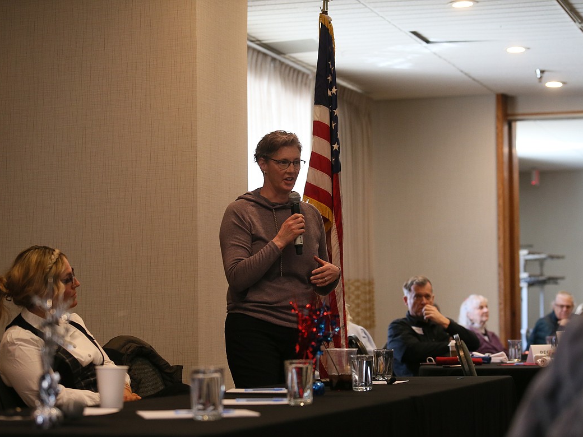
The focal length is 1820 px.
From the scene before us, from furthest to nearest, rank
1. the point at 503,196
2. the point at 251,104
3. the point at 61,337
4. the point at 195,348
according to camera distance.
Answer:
the point at 503,196 > the point at 251,104 > the point at 195,348 > the point at 61,337

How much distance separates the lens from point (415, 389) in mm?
4842

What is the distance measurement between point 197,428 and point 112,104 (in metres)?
5.36

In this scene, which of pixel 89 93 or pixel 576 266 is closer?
pixel 89 93

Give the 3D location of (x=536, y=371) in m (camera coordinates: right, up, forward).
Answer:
(1.18, -0.74, 8.77)

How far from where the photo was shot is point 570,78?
14.9 metres

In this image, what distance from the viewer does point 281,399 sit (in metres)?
4.22

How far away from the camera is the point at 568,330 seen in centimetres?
241

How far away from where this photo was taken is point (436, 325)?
428 inches

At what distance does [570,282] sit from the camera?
84.4ft

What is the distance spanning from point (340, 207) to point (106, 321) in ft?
3.93

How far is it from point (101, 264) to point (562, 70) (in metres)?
6.98

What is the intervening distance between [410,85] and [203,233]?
7.85 m

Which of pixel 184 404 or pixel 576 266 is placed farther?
pixel 576 266

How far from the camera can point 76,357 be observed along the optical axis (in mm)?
5551

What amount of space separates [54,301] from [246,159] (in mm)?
3418

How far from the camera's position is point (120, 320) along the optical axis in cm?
811

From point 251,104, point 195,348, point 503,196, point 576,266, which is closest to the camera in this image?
point 195,348

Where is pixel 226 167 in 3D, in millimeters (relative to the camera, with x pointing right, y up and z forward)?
(-299, 235, 8416)

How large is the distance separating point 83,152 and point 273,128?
537cm

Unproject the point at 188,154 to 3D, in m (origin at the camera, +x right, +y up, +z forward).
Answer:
(-0.46, 0.28, 8.01)

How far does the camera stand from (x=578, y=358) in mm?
2343
